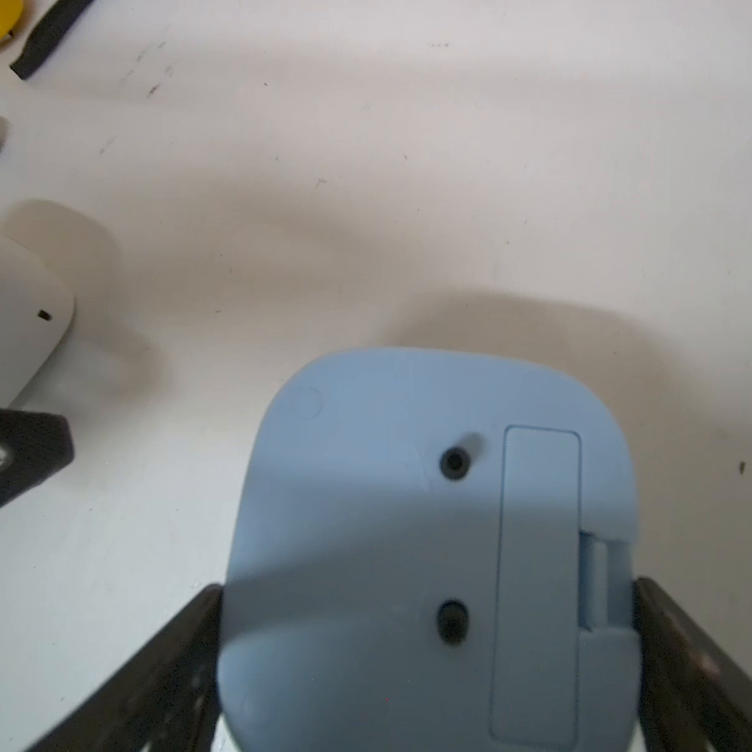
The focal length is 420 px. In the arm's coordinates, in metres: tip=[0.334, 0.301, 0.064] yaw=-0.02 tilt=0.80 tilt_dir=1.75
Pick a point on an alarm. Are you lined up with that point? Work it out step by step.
Alarm: pixel (427, 469)
Going straight down, the gripper lands at: (421, 608)
Offset right in the image ≈ 0.004 m
Offset up in the image ≈ 0.027 m
Image right, in the arm's axes = (cos(yaw), sin(yaw)) = (cos(-0.02), sin(-0.02)) = (1.000, -0.020)
Image up, in the arm's axes = (-sin(yaw), cos(yaw)) = (0.020, 1.000)
Move = offset right * image right + offset up * image up = 0.004 * (1.000, -0.020) + 0.027 * (0.020, 1.000) = (0.005, 0.027) m
Goal = tip + move = (0.334, 0.301) + (0.005, 0.027) = (0.339, 0.328) m
Length of the move = sqrt(0.005^2 + 0.027^2) = 0.027 m
Lined up (within 0.02 m)? 0.027 >= 0.02, so no
